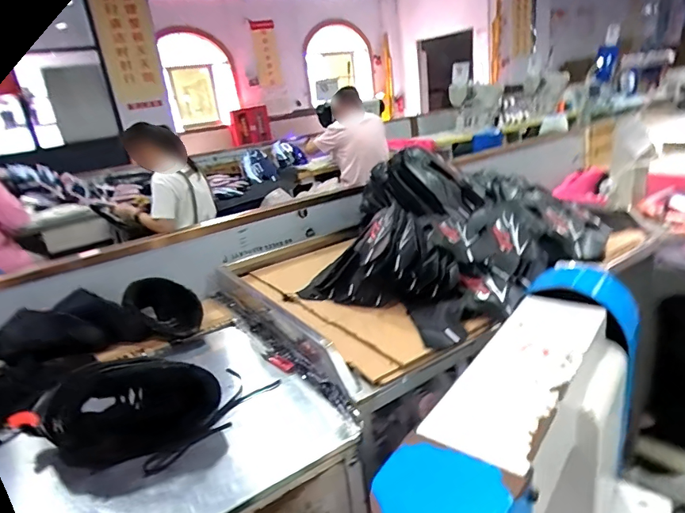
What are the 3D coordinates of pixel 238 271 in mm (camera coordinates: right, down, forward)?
(-271, 40, 1168)

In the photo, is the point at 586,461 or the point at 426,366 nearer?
the point at 586,461

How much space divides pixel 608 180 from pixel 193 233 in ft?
3.905

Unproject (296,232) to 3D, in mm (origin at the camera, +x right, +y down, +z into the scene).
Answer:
(-132, -69, 1277)

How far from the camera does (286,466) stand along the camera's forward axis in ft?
1.965

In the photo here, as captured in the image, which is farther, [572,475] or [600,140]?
[600,140]

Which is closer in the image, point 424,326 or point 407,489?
point 407,489

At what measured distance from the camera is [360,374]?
2.390ft

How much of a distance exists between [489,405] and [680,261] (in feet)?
3.505

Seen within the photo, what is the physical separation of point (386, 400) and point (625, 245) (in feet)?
2.376

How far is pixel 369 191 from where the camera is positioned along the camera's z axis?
121.6cm

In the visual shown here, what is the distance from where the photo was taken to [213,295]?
3.762ft

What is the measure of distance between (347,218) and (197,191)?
3.736 feet

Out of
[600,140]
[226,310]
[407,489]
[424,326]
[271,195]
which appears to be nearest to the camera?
[407,489]

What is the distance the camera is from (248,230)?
3.962 feet

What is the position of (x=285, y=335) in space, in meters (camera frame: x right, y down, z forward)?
(-0.111, 0.154, 0.879)

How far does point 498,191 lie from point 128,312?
100.2cm

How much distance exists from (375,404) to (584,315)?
0.337m

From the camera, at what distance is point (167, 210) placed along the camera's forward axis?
7.363ft

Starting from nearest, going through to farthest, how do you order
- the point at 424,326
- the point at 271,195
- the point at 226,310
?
the point at 424,326 < the point at 226,310 < the point at 271,195

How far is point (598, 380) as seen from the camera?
1.495ft

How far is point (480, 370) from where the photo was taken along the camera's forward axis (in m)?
0.417

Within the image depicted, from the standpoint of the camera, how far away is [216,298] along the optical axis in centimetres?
112.5
